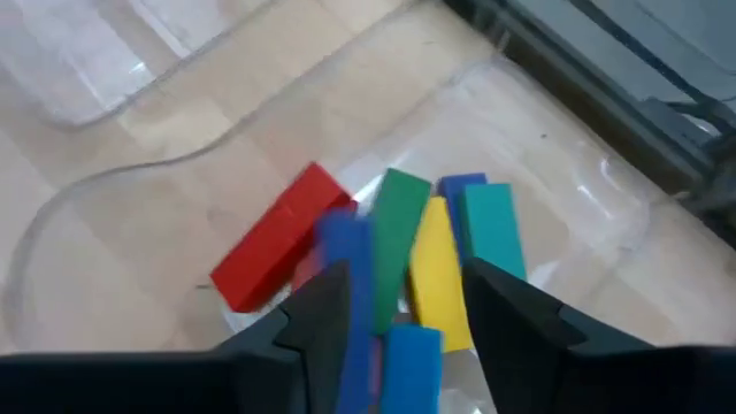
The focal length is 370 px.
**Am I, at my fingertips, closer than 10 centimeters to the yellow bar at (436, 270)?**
Yep.

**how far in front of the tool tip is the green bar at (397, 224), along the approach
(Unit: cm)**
Around 6.8 centimeters.

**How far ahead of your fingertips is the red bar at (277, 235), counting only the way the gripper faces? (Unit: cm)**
Around 6.2 centimeters.

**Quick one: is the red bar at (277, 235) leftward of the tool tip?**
Yep.

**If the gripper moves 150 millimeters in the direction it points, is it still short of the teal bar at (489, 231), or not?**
Nope.

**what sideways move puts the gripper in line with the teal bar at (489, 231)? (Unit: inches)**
Right: 1.9 inches.

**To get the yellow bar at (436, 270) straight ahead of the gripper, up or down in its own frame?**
Down.

